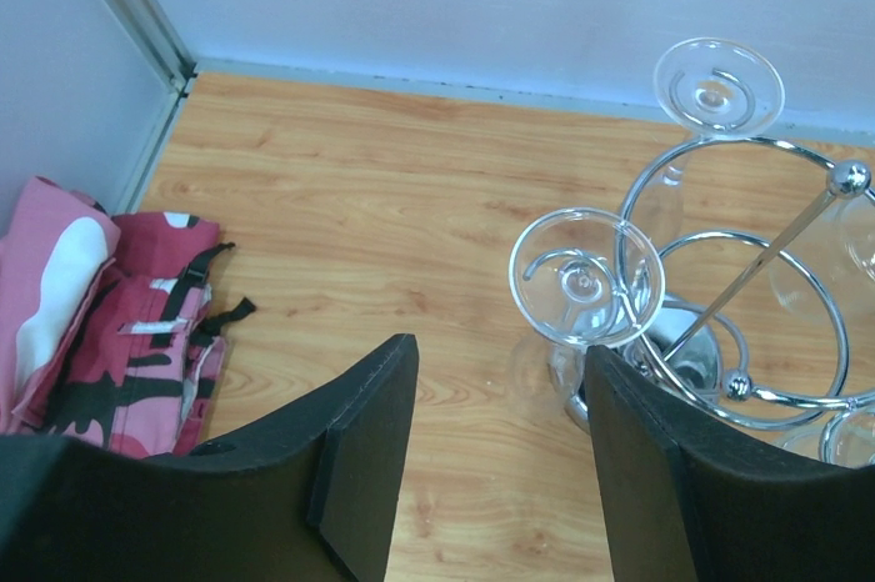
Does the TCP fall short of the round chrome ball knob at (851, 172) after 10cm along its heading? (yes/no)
no
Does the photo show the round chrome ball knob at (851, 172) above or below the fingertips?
In the photo, the round chrome ball knob at (851, 172) is above the fingertips.
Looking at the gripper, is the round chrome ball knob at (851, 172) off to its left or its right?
I'd say right.
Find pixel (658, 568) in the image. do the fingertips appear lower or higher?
The fingertips are higher in the image.
